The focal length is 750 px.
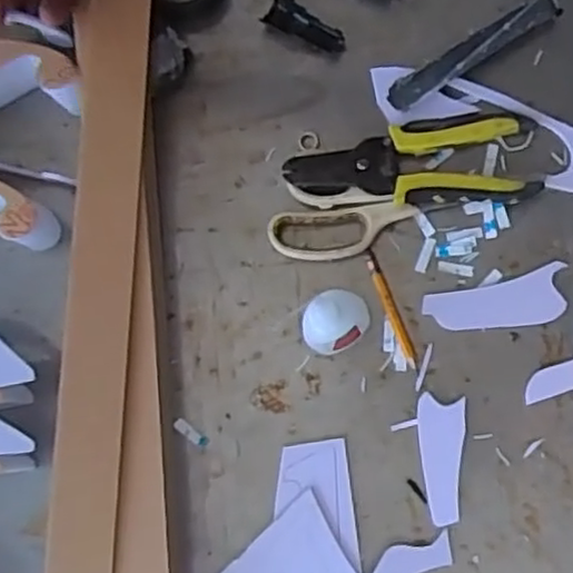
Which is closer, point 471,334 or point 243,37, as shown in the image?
point 471,334

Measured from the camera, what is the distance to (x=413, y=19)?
545 millimetres

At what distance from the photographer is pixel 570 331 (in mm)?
482

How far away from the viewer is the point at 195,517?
1.663ft

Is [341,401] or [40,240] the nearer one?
[341,401]

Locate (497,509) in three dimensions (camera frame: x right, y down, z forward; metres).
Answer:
(0.138, 0.145, 0.475)

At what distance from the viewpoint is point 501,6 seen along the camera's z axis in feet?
1.747

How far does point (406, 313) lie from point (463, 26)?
21.9 centimetres

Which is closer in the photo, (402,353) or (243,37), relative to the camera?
(402,353)

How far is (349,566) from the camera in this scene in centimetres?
47.6

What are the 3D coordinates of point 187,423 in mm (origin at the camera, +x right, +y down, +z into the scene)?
(-64, 91, 517)

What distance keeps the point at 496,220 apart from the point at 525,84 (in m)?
0.106

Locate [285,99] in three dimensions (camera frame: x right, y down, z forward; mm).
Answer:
(0, -137, 549)

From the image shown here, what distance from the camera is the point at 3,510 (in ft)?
1.777

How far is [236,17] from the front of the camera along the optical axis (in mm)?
571

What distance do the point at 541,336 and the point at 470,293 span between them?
0.056m

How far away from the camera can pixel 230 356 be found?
521mm

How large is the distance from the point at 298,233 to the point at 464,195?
119mm

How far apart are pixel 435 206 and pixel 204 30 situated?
0.224 metres

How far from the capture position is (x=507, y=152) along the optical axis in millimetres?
511

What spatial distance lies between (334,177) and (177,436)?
20.4 cm
